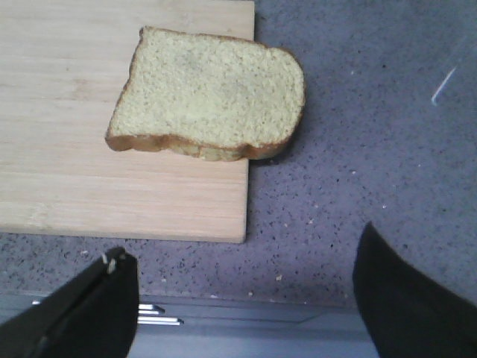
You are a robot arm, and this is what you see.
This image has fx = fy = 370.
1. If the gripper visits the brown crust located at column 141, row 142 and then comes home, is the outward part of the trip rightward as seen from the wrist camera?
no
2. Moving sideways, through which edge could the cutting board located at column 67, row 50 leave the frame only after the longer trip: left or right?
right
3. For the shortest reach from an image edge to the brown crust located at column 141, row 142, should the arm enter from the left or right edge?
left
